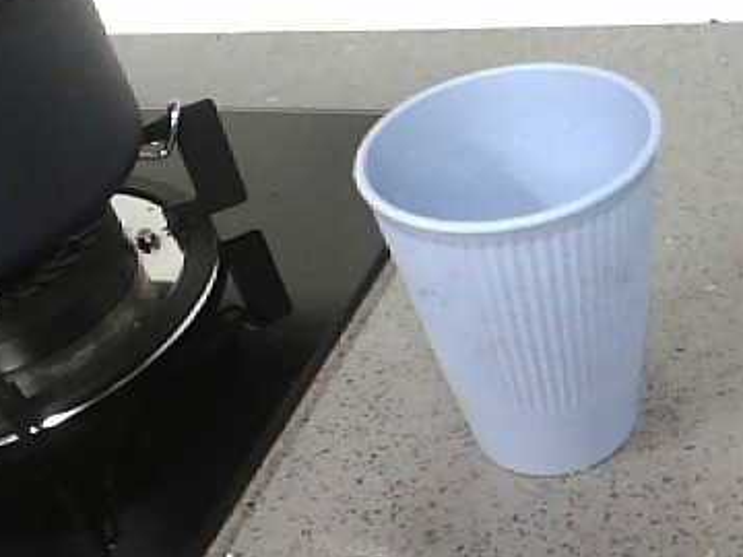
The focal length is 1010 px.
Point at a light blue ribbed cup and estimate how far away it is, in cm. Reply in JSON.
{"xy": [506, 182], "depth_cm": 30.8}
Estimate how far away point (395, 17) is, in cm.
59.0
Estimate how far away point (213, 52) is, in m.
0.609
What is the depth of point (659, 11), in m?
0.537
